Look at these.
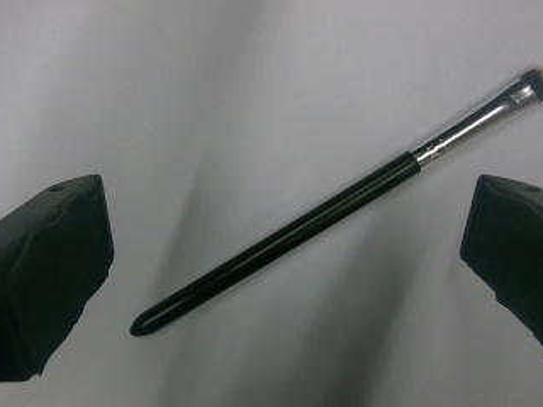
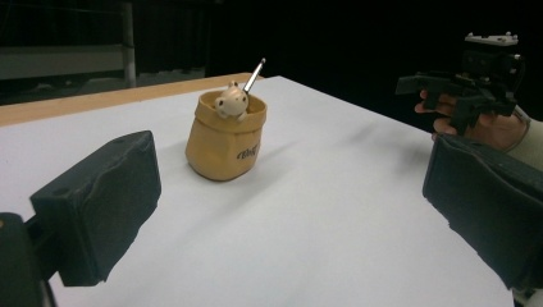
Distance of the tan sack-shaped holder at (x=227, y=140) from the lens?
27.7cm

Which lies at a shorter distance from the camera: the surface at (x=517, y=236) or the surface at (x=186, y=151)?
The surface at (x=517, y=236)

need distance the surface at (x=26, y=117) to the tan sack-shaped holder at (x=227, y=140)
28.3cm

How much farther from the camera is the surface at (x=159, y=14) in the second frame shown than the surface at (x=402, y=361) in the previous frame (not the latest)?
203.4cm

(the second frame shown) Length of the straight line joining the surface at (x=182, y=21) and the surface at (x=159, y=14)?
21.0cm

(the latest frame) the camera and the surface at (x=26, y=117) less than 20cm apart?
No

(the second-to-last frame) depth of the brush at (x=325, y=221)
11.8cm

